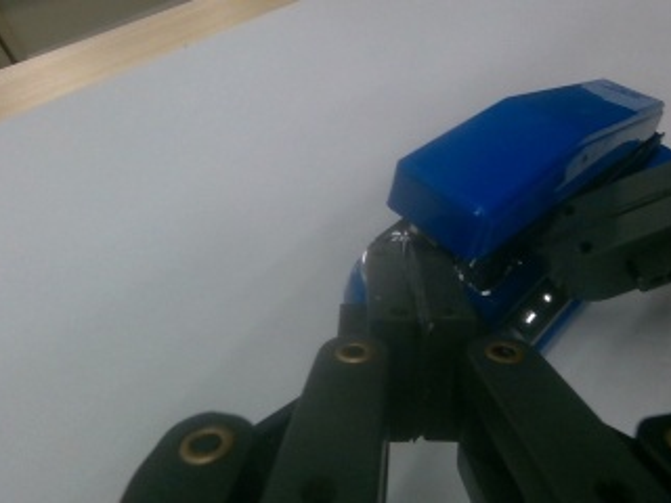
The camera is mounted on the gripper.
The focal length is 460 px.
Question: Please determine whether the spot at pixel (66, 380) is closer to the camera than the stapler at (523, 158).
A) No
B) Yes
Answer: A)

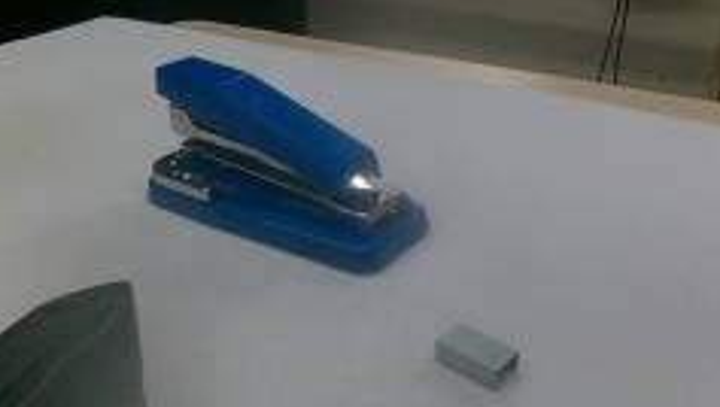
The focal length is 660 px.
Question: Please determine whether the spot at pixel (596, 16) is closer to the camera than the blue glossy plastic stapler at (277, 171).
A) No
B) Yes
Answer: A)

